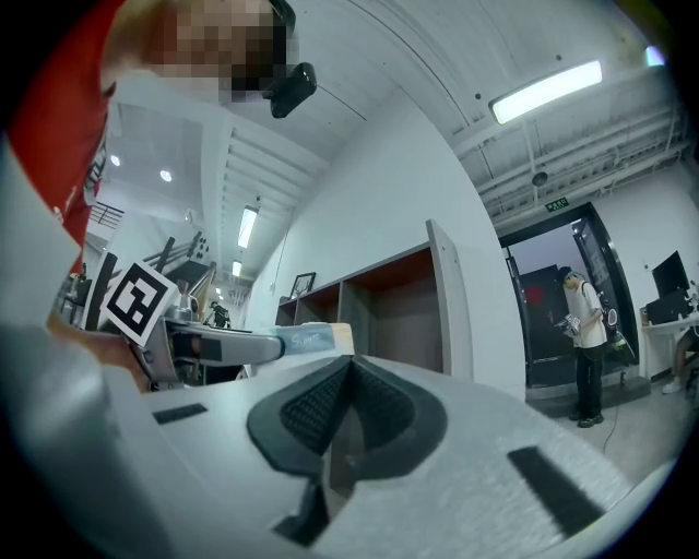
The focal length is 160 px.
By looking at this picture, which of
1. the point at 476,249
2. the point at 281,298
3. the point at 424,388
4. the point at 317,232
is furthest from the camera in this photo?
the point at 317,232

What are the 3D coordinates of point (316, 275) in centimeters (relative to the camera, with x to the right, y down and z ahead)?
(-19.6, 0.0, 92.6)

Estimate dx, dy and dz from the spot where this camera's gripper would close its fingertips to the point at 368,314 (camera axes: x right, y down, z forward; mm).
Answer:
(58, 58, 348)

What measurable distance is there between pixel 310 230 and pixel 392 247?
3.072ft

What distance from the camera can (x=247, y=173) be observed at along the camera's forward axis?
1.751m

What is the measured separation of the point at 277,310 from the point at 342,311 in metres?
0.607

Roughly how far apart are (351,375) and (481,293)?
0.311 meters

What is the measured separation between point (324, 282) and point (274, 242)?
8.131ft

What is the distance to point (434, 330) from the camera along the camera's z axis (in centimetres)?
32.7

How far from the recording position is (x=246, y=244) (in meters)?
2.616

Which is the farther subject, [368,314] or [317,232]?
[317,232]

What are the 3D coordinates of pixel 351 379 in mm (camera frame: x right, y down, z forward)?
(0, 69, 99)

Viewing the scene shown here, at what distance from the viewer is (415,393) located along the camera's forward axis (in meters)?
0.060

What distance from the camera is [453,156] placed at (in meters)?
0.391

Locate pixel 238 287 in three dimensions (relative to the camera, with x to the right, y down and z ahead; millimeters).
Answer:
(-3494, 377, 4571)

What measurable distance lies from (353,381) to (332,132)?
190.9 cm

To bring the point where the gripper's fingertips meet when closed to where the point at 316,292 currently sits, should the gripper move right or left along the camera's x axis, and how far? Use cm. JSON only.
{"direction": "left", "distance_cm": 10.9}

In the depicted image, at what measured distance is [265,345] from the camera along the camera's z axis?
14.1cm

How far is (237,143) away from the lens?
1.352 meters

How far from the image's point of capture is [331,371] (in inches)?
3.35

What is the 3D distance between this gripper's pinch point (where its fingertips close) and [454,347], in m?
0.175

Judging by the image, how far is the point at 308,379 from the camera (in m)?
0.075

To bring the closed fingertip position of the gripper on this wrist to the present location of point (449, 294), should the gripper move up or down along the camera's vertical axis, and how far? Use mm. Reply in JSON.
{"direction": "up", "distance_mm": 26}

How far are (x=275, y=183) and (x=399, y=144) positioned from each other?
189.4 centimetres

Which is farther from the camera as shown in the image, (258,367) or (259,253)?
(259,253)

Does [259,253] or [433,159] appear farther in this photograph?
[259,253]

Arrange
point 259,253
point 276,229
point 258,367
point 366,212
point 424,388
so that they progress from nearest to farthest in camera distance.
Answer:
point 424,388
point 258,367
point 366,212
point 276,229
point 259,253
